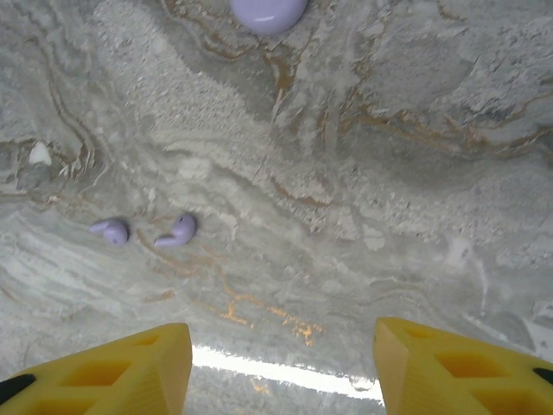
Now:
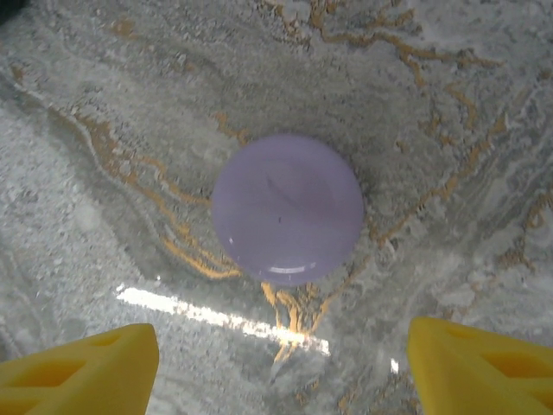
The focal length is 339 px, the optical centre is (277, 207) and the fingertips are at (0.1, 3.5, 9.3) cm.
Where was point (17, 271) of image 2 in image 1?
[115, 92]
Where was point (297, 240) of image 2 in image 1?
out of view
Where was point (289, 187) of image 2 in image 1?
out of view
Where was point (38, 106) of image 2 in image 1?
out of view
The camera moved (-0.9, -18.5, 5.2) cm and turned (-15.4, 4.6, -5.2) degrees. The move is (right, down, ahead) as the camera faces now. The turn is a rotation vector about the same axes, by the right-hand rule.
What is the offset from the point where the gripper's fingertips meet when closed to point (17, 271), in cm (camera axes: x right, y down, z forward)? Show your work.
In image 1: (115, 92)
Lens distortion: small
With the camera's turn undone = (115, 92) rotated by (15.4, -4.6, 5.2) degrees = (69, -51)
Disparity in y = -51 − 271 = -322 px
Pixels from centre = -51 − 207 = -258 px
Depth = (focal length × move down − pixels from centre × move ahead) / disparity = (339 × (-18.5) − (-258) × 5.2) / (-322) = (-6271.5 − (-1341.6)) / (-322) = -4929.9 / (-322) = 15.3 cm
Right of the camera ≈ -11.9 cm
Down from the camera ≈ 2.9 cm
Offset = (right, down, depth) − fingertips = (-11.9, 2.9, 15.3) − (0.1, 3.5, 9.3) = (-12.0, -0.6, 6.0) cm
Is that point where the fingertips would close? no
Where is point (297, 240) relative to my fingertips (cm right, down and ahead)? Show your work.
In image 1: out of view, so can't triangulate
Estimated depth ≈ 10.5 cm
Right of the camera = (x − centre x) × depth / focal length = (297 − 277) × 10.5 / 339 = 0.6 cm
Down from the camera = (y − centre y) × depth / focal length = (240 − 207) × 10.5 / 339 = 1.0 cm
Offset = (right, down, depth) − fingertips = (0.6, 1.0, 10.5) − (0.1, 3.5, 9.3) = (0.5, -2.5, 1.2) cm
Is that point where the fingertips would close? no
